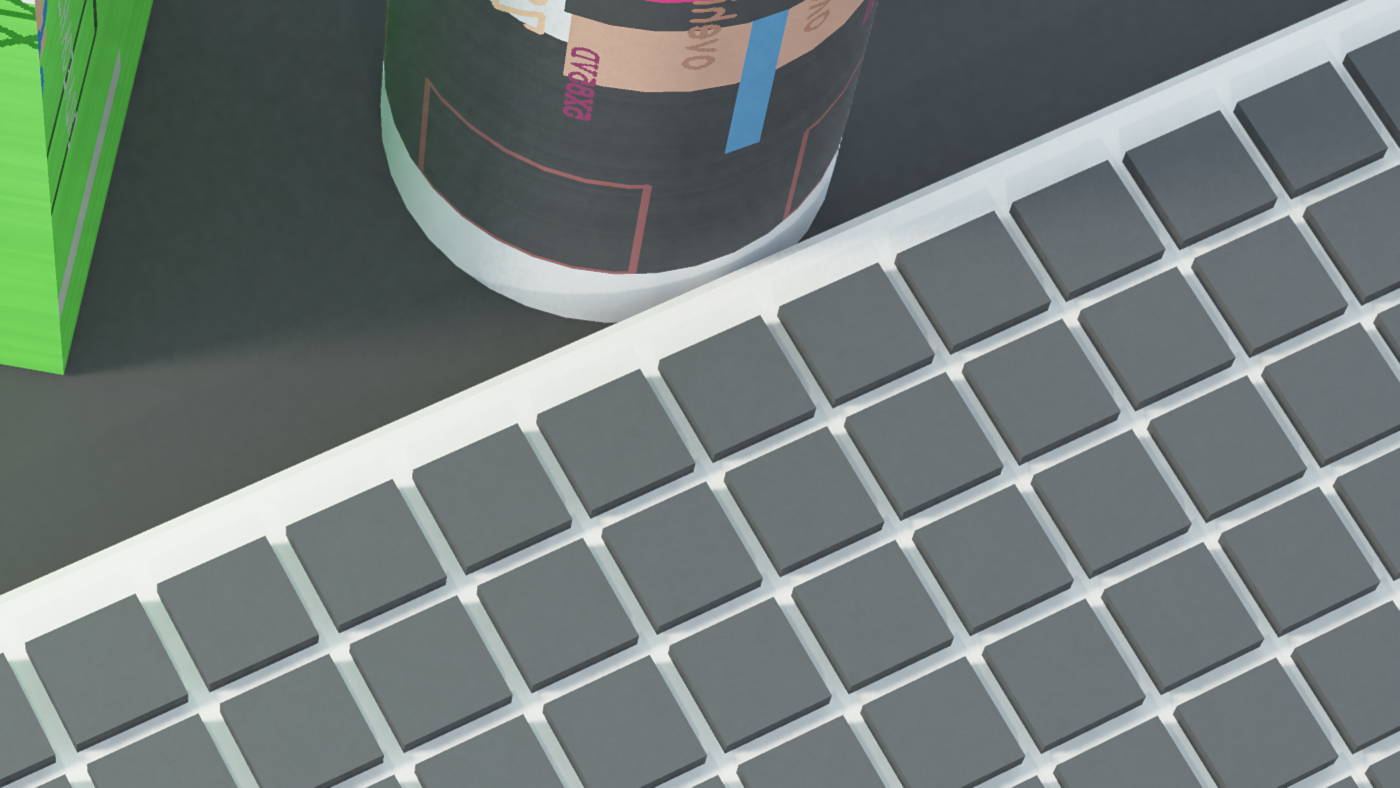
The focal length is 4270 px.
what is distance of the surface at (991, 344) to the camera
Give it in inches. Format: JSON
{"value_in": 23.5}
How far are the surface at (833, 425) and the surface at (166, 544) from each other in inches? Format: JSON
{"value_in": 3.7}
Please give distance of the surface at (991, 344) from the surface at (1361, 50). Give it in inches. Format: JSON
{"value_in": 2.9}
Give me the depth of the surface at (833, 425). Give it in inches. Format: JSON
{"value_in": 23.2}
distance camera the surface at (917, 43)
Give it in inches. Format: JSON
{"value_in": 24.9}
How far from the camera would you say the surface at (1137, 408) is in inches? Format: JSON
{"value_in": 23.4}
Where along the depth axis is the surface at (1342, 714), counting from the camera in inches? Format: JSON
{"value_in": 22.6}
What's the distance from my viewpoint to the surface at (1361, 50) in inches? Format: JSON
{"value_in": 24.4}
